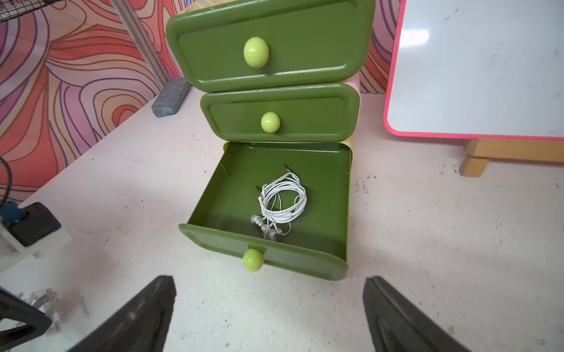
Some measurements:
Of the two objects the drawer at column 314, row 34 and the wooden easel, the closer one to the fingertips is the drawer.
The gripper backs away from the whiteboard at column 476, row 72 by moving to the left.
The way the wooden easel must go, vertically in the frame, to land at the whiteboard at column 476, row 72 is up.
